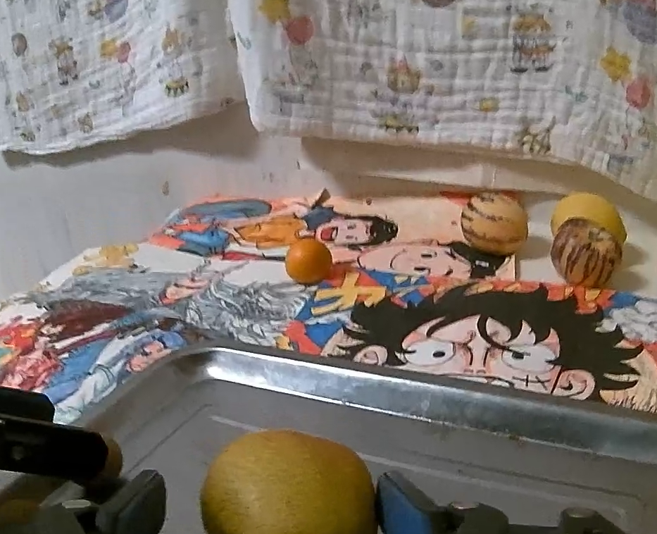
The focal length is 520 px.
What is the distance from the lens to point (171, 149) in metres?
0.622

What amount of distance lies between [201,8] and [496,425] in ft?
1.605

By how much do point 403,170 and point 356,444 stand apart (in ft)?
1.102

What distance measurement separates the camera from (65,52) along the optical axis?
601mm

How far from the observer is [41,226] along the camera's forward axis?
771mm

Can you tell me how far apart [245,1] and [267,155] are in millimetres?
187

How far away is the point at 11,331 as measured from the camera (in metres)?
0.349

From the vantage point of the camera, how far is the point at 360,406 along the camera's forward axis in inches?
10.02

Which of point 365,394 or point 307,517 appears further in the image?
point 365,394

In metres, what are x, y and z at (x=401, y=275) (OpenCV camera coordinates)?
(0.055, 0.005, 0.400)

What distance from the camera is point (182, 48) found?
0.519 metres

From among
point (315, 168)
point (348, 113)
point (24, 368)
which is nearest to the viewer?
point (24, 368)

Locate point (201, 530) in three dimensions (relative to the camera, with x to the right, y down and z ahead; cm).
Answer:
(-4.9, 10.4, 18.7)

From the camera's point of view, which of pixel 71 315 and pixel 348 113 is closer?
pixel 71 315

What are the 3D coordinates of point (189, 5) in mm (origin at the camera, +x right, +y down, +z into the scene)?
(-137, -282, 498)

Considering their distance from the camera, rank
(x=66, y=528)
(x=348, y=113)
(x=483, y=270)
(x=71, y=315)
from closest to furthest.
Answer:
(x=66, y=528) < (x=71, y=315) < (x=483, y=270) < (x=348, y=113)

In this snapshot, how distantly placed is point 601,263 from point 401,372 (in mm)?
181

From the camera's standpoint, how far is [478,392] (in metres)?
0.235

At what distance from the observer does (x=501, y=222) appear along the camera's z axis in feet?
1.313

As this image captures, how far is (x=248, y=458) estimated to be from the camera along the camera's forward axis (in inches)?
5.40

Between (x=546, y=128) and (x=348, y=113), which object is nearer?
(x=546, y=128)

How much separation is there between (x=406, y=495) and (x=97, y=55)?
0.654 m

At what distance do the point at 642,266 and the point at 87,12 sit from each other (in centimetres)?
66.6
